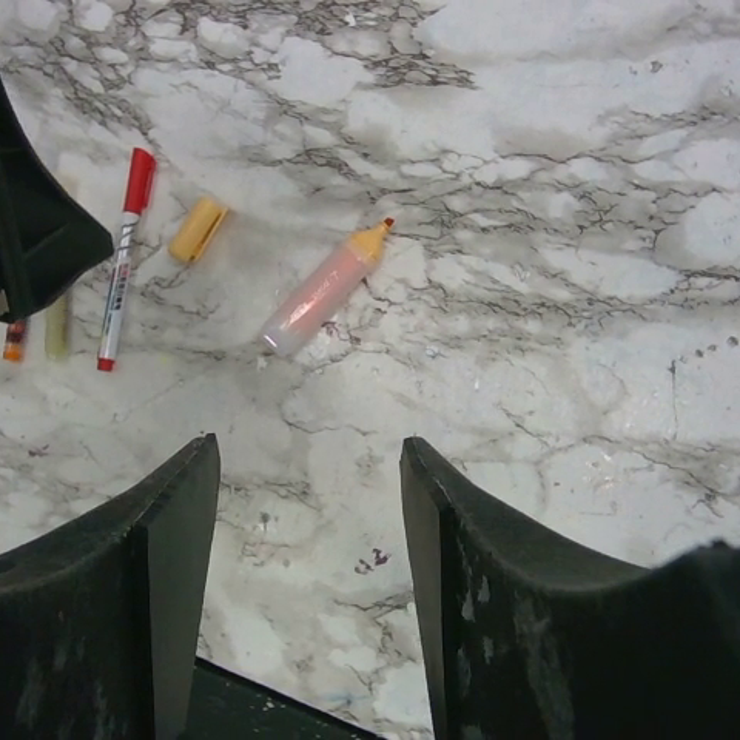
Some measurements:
### Suppose the picture were reflected as in a mirror. Where would the red cap at (x=144, y=162) sit relative to the gripper, right or left?
Right

### Sideways bump of the red cap at (x=144, y=162) with the gripper: trailing edge is right or left, camera view?
Right

### If the robot turns its camera a little to the left, does the yellow cap at (x=201, y=222) move toward the middle of the view?
Yes

